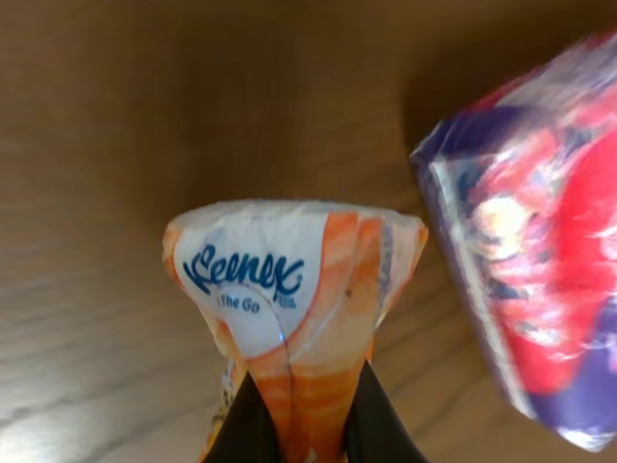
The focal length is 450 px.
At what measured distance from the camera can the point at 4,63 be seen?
13.2cm

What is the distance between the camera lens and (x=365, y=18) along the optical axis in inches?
6.83

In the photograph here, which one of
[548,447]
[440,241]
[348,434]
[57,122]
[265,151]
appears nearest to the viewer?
[348,434]

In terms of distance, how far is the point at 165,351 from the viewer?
0.159m

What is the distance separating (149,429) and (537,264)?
0.149 metres

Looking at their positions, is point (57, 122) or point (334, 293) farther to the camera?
point (57, 122)

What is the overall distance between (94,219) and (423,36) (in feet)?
0.473

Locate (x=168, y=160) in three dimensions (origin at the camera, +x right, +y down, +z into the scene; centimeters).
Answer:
(-4.8, -2.4, 15.2)

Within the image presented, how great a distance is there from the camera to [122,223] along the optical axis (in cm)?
14.9

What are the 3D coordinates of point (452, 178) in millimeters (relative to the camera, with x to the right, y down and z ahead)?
(51, -19, 161)

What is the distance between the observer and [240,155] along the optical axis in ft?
0.529

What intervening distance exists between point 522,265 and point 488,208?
23mm

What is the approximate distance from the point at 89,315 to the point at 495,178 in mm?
142

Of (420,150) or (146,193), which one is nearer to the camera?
(146,193)

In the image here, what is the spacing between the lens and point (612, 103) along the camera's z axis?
0.501 feet

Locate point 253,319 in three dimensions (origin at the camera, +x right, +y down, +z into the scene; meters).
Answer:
(-0.009, 0.015, 0.076)

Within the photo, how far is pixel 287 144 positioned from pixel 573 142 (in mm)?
96

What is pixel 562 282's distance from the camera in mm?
155

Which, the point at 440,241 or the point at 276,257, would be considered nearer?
the point at 276,257

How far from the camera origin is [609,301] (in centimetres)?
15.7

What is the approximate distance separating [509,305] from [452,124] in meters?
0.071

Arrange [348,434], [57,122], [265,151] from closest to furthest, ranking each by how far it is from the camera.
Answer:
[348,434] < [57,122] < [265,151]

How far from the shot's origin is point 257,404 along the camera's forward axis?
0.072 m
